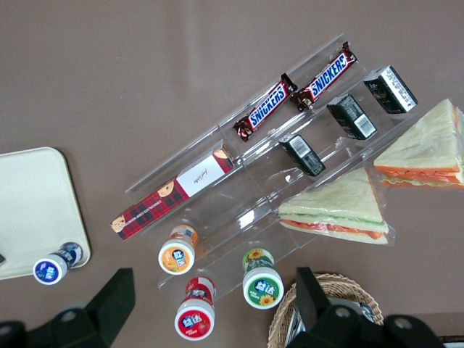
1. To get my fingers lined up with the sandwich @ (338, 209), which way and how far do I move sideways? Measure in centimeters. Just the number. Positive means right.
+14.4
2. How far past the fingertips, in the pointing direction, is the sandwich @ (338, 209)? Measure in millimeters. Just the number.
208
